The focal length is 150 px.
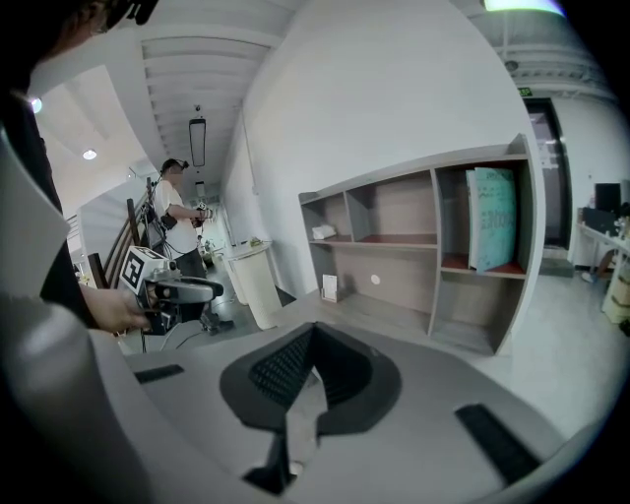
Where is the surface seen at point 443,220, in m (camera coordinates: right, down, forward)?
(0.393, -0.095, 0.373)

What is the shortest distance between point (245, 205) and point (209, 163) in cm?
183.4

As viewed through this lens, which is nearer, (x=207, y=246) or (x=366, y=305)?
(x=366, y=305)

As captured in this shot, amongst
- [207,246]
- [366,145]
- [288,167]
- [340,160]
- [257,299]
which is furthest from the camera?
[207,246]

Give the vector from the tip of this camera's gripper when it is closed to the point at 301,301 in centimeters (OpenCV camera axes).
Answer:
(-8.2, 25.3, 75.4)

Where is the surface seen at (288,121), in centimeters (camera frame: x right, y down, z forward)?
(-18.8, -88.2, 81.6)

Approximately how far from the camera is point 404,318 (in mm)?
547

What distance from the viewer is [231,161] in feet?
7.074

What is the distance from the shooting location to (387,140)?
1.481ft

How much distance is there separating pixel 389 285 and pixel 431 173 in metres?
0.510

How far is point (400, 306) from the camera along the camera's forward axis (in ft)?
2.041

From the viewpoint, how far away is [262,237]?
71.45 inches

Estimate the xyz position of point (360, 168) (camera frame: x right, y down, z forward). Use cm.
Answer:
(19.1, -35.4, 58.0)

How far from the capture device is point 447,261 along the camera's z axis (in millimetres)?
371

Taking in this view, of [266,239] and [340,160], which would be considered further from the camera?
[266,239]

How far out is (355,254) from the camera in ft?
2.490

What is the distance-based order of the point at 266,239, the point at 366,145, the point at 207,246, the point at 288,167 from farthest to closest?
the point at 207,246, the point at 266,239, the point at 288,167, the point at 366,145

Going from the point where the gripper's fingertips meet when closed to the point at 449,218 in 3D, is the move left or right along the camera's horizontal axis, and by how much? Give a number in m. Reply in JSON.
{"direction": "right", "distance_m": 0.446}

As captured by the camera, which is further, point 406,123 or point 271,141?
point 271,141

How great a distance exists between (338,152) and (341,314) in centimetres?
78.4

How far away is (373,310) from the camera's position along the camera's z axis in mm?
649

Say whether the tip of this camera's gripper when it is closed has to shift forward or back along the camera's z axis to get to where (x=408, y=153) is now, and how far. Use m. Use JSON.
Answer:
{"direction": "forward", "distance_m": 0.311}

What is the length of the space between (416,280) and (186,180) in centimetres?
468.9

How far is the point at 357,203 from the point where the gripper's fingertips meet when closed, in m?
0.567

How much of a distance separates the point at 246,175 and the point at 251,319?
175.3cm

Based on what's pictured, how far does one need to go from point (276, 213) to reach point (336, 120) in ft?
3.046

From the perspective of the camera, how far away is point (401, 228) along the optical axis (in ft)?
1.778
